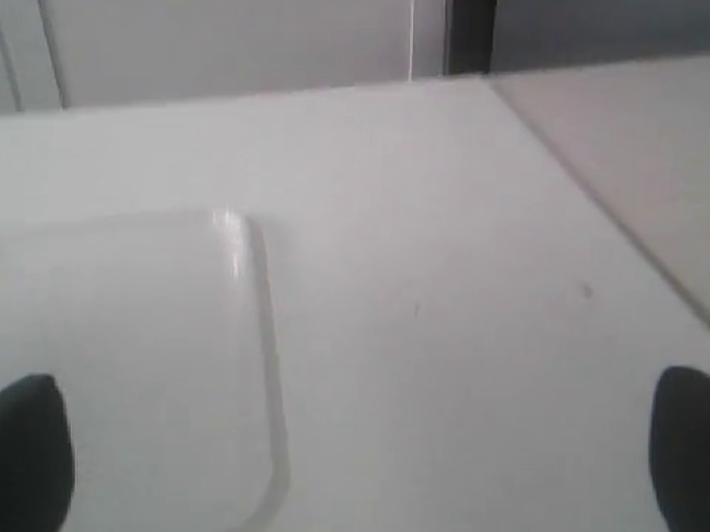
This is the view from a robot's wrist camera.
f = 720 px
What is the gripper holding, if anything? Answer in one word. Nothing
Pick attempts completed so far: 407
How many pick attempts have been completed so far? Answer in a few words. 407 pick attempts
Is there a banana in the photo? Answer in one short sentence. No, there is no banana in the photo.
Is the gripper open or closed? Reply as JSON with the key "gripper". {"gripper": "open"}
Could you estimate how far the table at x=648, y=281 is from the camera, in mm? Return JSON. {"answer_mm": 463}
